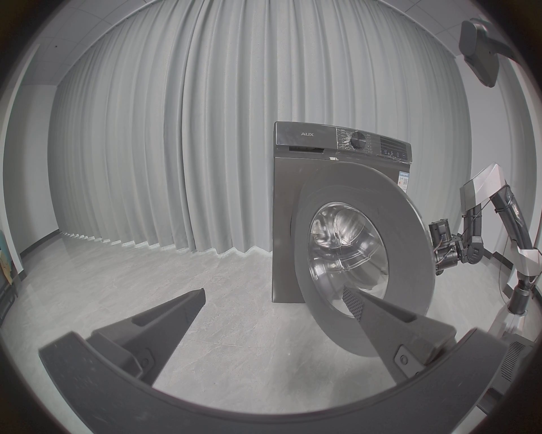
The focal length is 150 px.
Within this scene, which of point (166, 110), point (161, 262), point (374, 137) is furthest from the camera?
point (161, 262)

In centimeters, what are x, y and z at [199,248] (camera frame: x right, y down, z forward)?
(-60.8, 26.8, 115.8)

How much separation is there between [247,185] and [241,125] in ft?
1.383

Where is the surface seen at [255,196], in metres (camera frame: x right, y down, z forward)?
(-0.115, -0.149, 1.064)

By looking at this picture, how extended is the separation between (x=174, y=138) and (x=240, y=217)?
2.527 feet

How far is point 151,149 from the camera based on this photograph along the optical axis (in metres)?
0.890

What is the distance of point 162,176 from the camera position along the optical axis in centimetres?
95.9

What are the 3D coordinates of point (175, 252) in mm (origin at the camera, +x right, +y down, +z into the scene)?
(-848, 314, 1150)

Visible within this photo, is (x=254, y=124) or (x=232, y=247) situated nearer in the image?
(x=254, y=124)

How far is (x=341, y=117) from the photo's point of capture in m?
0.870

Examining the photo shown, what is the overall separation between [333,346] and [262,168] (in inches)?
42.62

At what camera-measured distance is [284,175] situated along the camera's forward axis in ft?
1.643

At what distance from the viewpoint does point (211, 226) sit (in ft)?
3.667

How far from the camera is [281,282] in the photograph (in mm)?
656

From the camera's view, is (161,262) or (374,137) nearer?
(374,137)

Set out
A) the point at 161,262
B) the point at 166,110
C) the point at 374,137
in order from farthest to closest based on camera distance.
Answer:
the point at 161,262
the point at 166,110
the point at 374,137

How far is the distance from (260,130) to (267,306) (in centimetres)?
108.4

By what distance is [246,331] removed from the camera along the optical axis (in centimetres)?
56.7

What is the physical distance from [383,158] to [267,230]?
870 millimetres

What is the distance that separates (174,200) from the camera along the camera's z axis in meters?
1.028

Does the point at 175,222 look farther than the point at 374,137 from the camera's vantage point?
Yes

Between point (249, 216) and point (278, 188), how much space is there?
650mm

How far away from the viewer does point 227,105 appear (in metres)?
0.834
